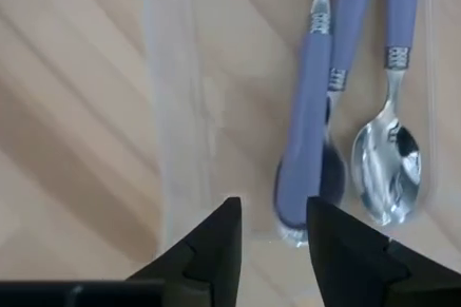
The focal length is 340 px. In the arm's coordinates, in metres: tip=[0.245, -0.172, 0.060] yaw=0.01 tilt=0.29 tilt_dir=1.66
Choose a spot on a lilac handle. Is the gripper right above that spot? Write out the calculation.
Lilac handle: pixel (299, 175)
Going straight down, the gripper lands at: (271, 176)
Error right in the image: about 0.013 m
Error up in the image: about 0.003 m
Image right, in the arm's axes = (cos(yaw), sin(yaw)) = (cos(0.01), sin(0.01)) = (1.000, 0.010)
Image up, in the arm's axes = (-sin(yaw), cos(yaw)) = (-0.010, 1.000)
Move = error right * image right + error up * image up = 0.013 * (1.000, 0.010) + 0.003 * (-0.010, 1.000) = (0.013, 0.003) m
New position = tip + move = (0.245, -0.172) + (0.013, 0.003) = (0.258, -0.169) m
Distance to move = sqrt(0.013^2 + 0.003^2) = 0.013 m
Lined up (within 0.02 m)? 0.013 < 0.02, so yes
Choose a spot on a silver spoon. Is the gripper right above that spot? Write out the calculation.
Silver spoon: pixel (386, 152)
Going straight down, the gripper lands at: (271, 176)
Error right in the image: about 0.059 m
Error up in the image: about 0.013 m
Image right, in the arm's axes = (cos(yaw), sin(yaw)) = (cos(0.01), sin(0.01)) = (1.000, 0.010)
Image up, in the arm's axes = (-sin(yaw), cos(yaw)) = (-0.010, 1.000)
Move = error right * image right + error up * image up = 0.059 * (1.000, 0.010) + 0.013 * (-0.010, 1.000) = (0.059, 0.014) m
New position = tip + move = (0.245, -0.172) + (0.059, 0.014) = (0.304, -0.158) m
Distance to move = sqrt(0.059^2 + 0.014^2) = 0.061 m
Lined up (within 0.02 m)? 0.061 >= 0.02, so no
